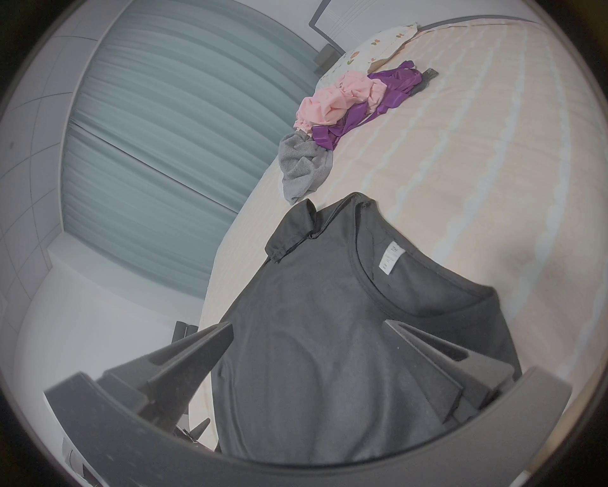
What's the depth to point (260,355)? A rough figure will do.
0.26 m
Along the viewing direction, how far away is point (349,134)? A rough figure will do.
0.36 m
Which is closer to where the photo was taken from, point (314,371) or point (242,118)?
point (314,371)
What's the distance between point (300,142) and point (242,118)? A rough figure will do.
1.23 m
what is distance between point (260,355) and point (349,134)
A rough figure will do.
0.52 m
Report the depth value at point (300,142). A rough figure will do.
0.36 m
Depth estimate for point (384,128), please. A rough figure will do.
0.26 m
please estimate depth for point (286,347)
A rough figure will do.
0.22 m
